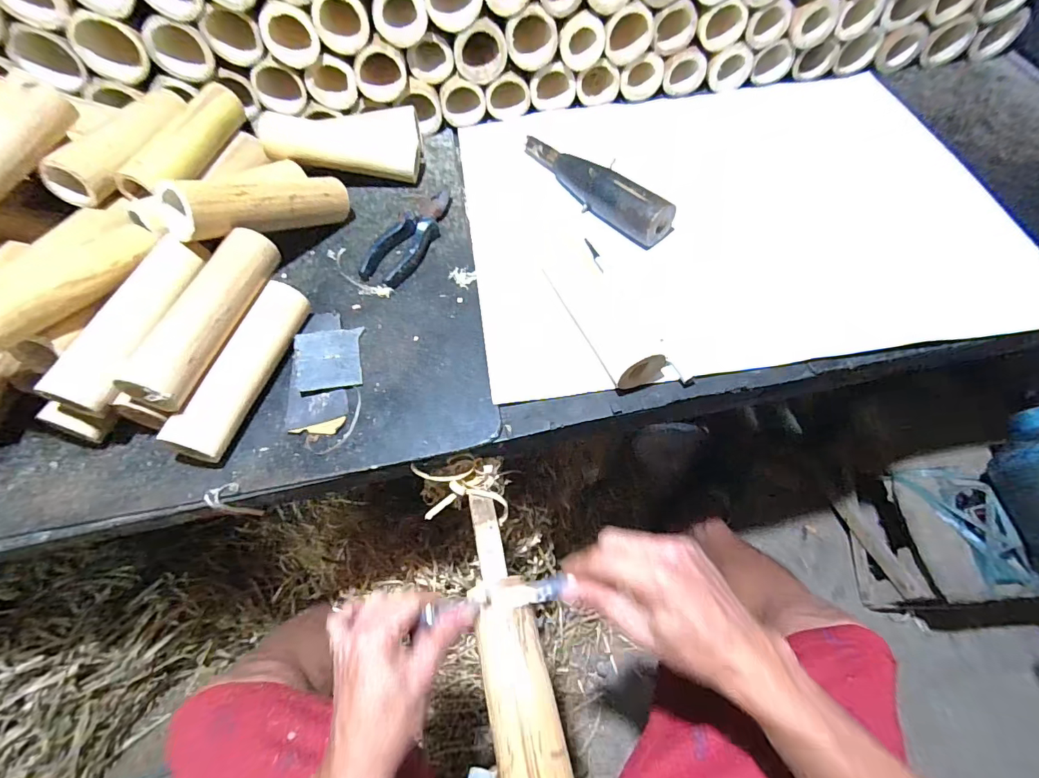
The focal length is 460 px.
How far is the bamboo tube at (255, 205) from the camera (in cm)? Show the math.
Opposite edges: (162, 213), (349, 197)
Real size across the view ≈ 19.9 cm
Size in pixels = √((349 - 162)² + (213 - 197)²) = 188 px
Depth = focal length × real size / size in pixels = 460 × 19.9 / 188 = 48.7 cm
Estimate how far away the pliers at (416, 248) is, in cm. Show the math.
Opposite edges: (449, 194), (362, 281)
Real size across the view ≈ 14.3 cm
Size in pixels = √((449 - 362)² + (281 - 194)²) = 123 px
Depth = focal length × real size / size in pixels = 460 × 14.3 / 123 = 53.5 cm
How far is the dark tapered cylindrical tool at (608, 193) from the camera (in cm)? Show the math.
Opposite edges: (524, 147), (670, 232)
Real size across the view ≈ 20.0 cm
Size in pixels = √((670 - 524)² + (232 - 147)²) = 169 px
Depth = focal length × real size / size in pixels = 460 × 20.0 / 169 = 54.4 cm
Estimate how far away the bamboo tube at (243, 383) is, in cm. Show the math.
Opposite edges: (298, 290), (182, 455)
Real size across the view ≈ 19.1 cm
Size in pixels = √((298 - 182)² + (455 - 290)²) = 202 px
Depth = focal length × real size / size in pixels = 460 × 19.1 / 202 = 43.5 cm
